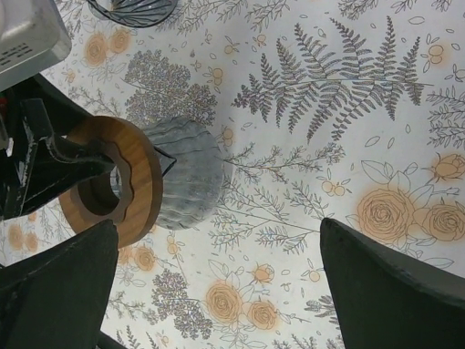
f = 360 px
Input: Which side would I find the small label at (4,56) on relative to my fingers, left or right?
Output: left
Input: What forward distance along the approach axis separates the fingertips from the small label at (4,56)?
Output: approximately 38 mm
